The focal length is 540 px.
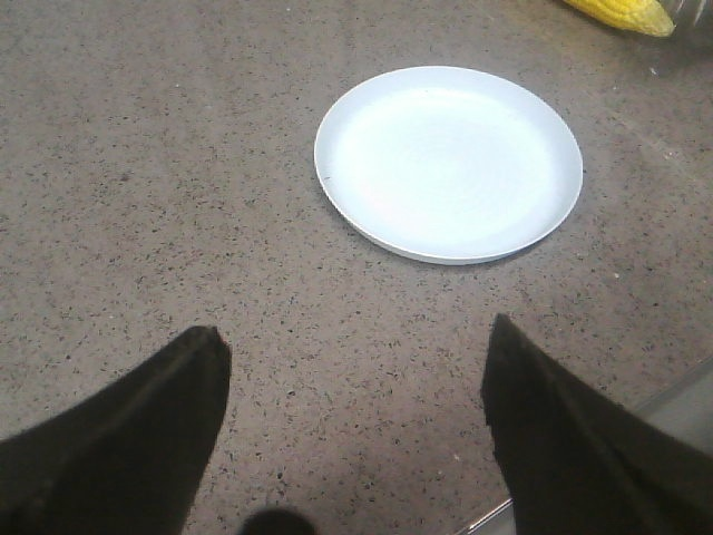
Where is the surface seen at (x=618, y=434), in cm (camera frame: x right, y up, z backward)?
(3.6, -2.6, -7.6)

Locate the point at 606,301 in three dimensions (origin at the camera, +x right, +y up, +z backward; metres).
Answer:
(0.150, -0.035, -0.332)

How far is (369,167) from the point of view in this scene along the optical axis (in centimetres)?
39.0

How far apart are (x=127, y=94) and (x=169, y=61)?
50 millimetres

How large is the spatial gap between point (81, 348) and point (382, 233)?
7.42 inches

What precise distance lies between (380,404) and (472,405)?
0.162 ft

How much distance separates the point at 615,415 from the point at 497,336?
0.04m

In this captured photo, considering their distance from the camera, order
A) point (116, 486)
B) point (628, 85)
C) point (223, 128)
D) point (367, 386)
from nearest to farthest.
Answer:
1. point (116, 486)
2. point (367, 386)
3. point (223, 128)
4. point (628, 85)

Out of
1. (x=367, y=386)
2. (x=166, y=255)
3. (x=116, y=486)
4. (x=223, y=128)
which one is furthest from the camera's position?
(x=223, y=128)

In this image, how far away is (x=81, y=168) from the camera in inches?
15.35

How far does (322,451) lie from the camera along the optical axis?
27.9 cm

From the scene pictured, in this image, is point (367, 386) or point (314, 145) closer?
point (367, 386)

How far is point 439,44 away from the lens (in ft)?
1.59

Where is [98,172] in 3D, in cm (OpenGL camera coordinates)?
(-18.3, 5.0, -38.9)

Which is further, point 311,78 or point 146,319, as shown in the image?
point 311,78

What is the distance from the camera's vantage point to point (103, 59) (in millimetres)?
465

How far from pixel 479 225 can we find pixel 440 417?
0.13m

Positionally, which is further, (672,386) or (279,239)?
(279,239)

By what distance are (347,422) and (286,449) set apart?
0.03 metres

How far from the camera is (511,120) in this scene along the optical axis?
0.41 metres

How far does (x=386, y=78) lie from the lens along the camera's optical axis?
16.74 inches

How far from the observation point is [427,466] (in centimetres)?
27.5

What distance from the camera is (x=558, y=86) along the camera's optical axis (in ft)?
1.48
